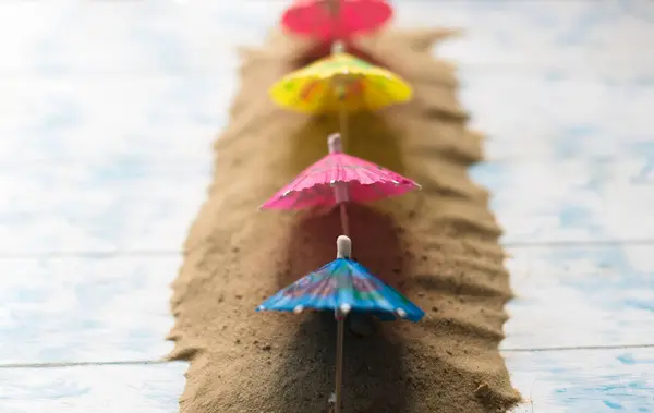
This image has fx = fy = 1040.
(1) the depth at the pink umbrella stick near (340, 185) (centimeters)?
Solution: 52.6 centimeters.
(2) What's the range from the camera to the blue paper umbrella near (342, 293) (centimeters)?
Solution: 44.5 centimeters.
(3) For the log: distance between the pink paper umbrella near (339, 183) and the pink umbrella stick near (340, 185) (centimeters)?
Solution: 1.2 centimeters.
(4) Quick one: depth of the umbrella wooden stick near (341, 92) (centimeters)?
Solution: 61.1 centimeters.
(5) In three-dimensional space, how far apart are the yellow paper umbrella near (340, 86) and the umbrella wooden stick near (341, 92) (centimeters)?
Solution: 0.3 centimeters.
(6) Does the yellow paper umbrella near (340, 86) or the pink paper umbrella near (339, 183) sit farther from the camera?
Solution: The yellow paper umbrella.
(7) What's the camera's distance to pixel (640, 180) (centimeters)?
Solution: 62.0 centimeters.
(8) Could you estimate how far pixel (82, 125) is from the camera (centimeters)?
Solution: 67.0 centimeters.
